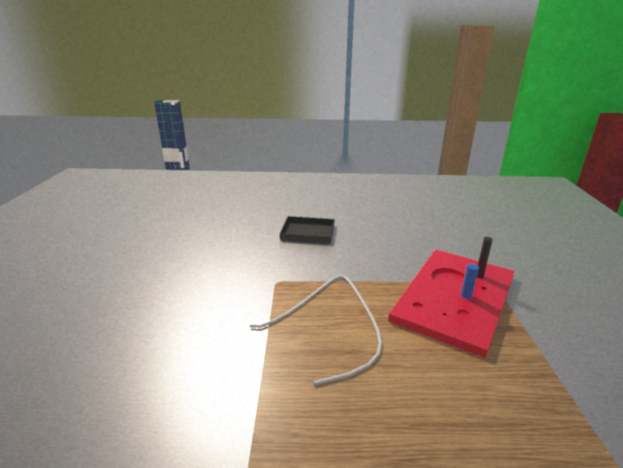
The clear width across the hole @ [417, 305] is 1.4 cm.
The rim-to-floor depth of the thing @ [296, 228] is 1.3 cm.
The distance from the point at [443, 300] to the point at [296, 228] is 31.7 cm.
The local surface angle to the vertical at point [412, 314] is 90°.
